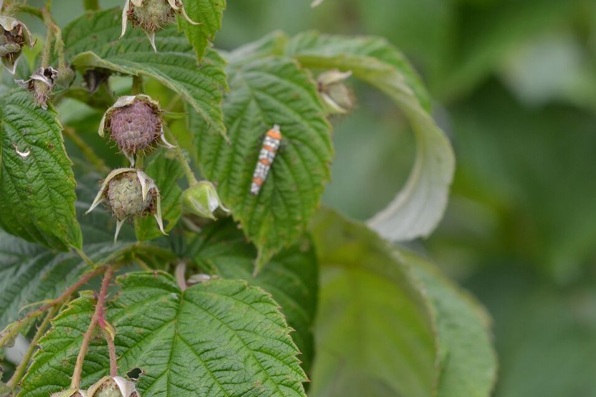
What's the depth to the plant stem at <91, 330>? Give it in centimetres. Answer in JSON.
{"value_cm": 28.8}

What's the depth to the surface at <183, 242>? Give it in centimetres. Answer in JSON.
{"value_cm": 33.6}

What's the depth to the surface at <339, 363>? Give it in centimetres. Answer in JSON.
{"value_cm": 38.9}

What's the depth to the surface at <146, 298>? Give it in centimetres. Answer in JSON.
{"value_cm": 30.2}

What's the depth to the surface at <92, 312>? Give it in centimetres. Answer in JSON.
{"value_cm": 29.5}

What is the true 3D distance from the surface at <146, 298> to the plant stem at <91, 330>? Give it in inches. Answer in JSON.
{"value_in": 0.7}

